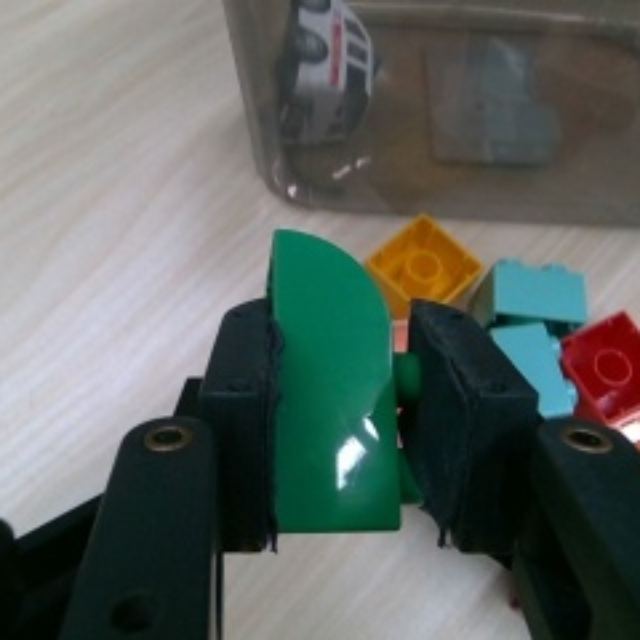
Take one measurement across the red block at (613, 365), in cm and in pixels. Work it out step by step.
True size ≈ 3.2 cm
Endpoints: (590, 326), (638, 406)
Size in the image = √((638 - 590)² + (406 - 326)²) = 93 px
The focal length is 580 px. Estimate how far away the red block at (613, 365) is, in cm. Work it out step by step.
Distance = focal length × true size / size in the image = 580 × 3.2 / 93 = 20.0 cm
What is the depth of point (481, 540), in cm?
8.2
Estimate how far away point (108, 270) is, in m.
0.23
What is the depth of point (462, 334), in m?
0.10
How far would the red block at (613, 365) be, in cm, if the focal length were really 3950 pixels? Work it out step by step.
Distance = focal length × true size / size in the image = 3950 × 3.2 / 93 = 135.9 cm
